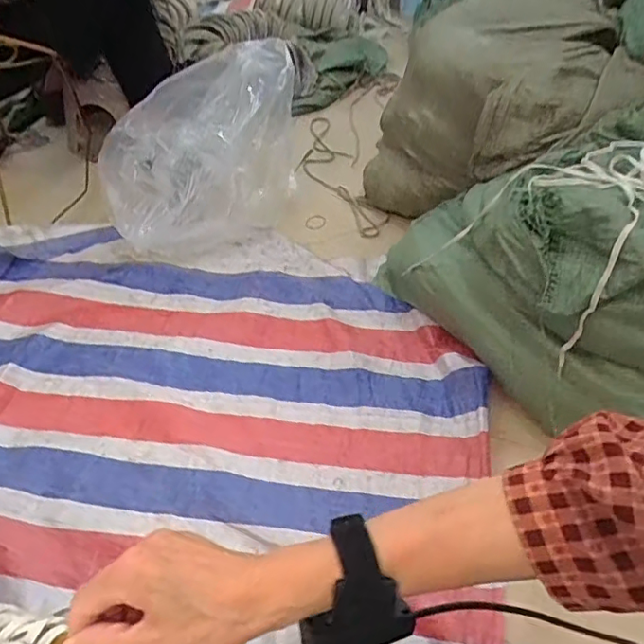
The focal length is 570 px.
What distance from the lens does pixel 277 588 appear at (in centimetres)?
31.3

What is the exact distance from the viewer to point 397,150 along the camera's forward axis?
3.987ft

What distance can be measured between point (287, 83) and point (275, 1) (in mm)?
1417

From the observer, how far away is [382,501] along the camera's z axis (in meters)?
0.857

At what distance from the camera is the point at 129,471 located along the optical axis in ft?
2.876

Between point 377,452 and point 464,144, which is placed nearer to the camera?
point 377,452

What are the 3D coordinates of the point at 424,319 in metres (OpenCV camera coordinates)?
(0.194, -0.004, 1.074)

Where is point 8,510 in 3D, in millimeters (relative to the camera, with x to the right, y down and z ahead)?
(-453, 273, 824)

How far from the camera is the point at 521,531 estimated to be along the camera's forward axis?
1.002 feet

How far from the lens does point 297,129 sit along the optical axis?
1.512 meters

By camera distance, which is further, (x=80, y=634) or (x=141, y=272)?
(x=141, y=272)

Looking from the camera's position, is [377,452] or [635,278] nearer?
[635,278]

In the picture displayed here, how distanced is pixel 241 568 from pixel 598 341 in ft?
2.046

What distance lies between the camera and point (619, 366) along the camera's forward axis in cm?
79.1

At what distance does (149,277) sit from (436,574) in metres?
0.969

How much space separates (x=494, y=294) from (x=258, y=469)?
1.482ft

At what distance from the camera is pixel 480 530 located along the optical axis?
314 mm

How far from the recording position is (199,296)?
113.5 cm

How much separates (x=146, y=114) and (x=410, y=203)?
60.9 cm

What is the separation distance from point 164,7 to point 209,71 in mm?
384

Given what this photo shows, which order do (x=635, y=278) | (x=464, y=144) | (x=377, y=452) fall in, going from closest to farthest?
(x=635, y=278)
(x=377, y=452)
(x=464, y=144)

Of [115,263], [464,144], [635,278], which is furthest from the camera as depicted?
[115,263]

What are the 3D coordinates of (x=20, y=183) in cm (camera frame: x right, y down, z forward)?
(-70.4, -32.4, 132.9)
